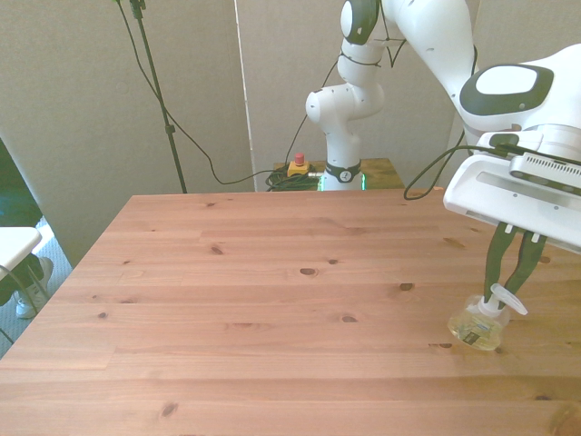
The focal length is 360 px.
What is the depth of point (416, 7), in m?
0.594
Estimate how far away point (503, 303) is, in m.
0.417
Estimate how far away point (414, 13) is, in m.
0.597
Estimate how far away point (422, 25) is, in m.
0.597
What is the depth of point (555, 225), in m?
0.415
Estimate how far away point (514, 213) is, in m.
0.433
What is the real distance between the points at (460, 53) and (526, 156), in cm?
28.1
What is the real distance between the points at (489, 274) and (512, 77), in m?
0.254
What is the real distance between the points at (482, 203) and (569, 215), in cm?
9.1
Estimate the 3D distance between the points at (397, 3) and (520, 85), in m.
0.311
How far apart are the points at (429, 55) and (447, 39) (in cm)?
3.6
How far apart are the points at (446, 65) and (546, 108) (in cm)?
23.4
